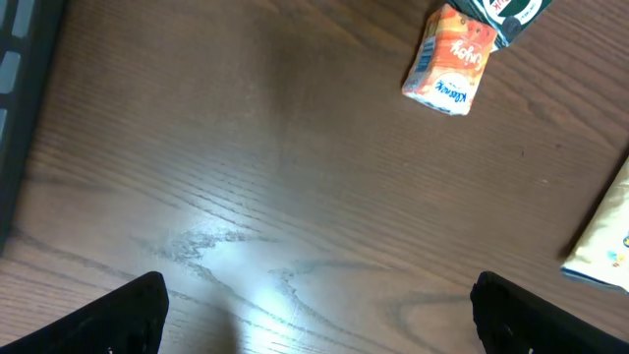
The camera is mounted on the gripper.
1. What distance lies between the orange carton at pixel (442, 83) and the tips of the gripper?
roughly 0.215 m
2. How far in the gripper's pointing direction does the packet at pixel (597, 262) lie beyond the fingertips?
About 0.184 m, forward only.
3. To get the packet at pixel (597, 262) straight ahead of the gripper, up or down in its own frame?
It's down in the gripper's frame.
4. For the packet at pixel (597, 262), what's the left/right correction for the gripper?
Close to 0.289 m to the right.
